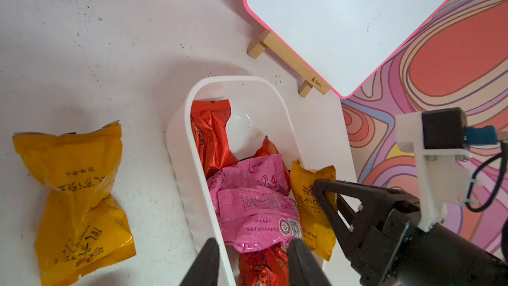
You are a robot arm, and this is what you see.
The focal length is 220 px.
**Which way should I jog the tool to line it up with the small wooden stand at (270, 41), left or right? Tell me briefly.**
Right, I think.

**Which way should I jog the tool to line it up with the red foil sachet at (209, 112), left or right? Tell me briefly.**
Left, I think.

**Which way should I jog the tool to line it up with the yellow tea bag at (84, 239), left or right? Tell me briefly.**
Left, I think.

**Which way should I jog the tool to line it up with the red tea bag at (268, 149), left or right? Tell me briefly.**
Right, I think.

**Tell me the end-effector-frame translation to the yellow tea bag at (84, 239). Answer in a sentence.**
Go 11.0 cm left, 3.8 cm down and 3.5 cm forward.

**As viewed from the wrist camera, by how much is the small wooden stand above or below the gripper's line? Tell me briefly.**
4.3 cm up relative to the gripper axis.

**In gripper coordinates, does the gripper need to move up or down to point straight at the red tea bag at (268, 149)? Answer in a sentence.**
To aim directly at the red tea bag at (268, 149), the end effector must shift, in its own frame, down.

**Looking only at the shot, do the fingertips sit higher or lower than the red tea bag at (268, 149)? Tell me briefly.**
The fingertips are lower in the shot.

